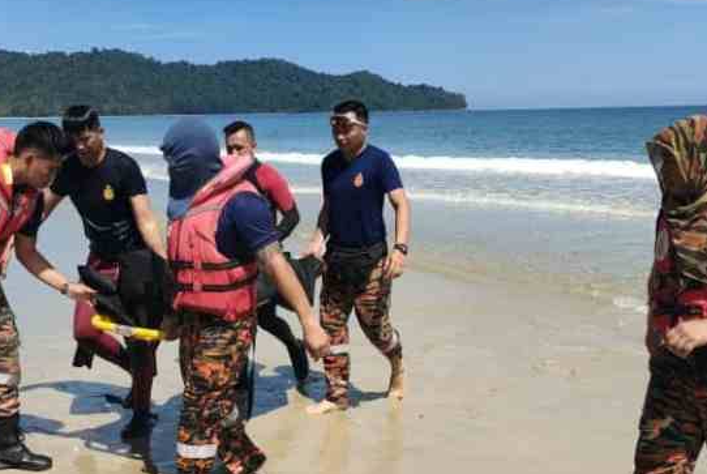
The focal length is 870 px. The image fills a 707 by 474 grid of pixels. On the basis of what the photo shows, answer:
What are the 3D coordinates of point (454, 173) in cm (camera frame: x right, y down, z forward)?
(330, -210, 2940)

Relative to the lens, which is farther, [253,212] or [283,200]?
[283,200]

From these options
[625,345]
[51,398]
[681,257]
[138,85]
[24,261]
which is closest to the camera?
[681,257]

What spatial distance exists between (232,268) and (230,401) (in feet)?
2.38

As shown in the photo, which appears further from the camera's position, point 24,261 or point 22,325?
point 22,325

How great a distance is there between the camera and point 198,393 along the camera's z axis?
401 cm

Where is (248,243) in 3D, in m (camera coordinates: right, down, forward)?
(-0.46, 0.03, 3.80)

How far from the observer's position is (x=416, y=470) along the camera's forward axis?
477 centimetres

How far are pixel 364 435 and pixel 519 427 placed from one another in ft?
3.23

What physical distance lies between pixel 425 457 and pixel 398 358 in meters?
1.06

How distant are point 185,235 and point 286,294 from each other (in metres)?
0.52

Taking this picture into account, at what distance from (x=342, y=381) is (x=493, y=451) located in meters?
1.13

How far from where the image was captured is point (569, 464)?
4.94 m

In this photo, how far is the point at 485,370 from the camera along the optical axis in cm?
676

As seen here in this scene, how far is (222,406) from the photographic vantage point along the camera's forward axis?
411cm

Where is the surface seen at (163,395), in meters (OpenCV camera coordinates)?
(-1.35, 1.12, 6.01)

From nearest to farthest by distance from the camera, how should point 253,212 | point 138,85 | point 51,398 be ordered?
point 253,212, point 51,398, point 138,85

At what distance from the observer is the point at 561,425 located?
5567 mm

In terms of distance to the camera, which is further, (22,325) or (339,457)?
(22,325)

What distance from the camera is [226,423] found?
168 inches

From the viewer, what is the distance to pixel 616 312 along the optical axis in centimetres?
869

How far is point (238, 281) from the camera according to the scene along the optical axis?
393 centimetres

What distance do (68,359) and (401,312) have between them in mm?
3400
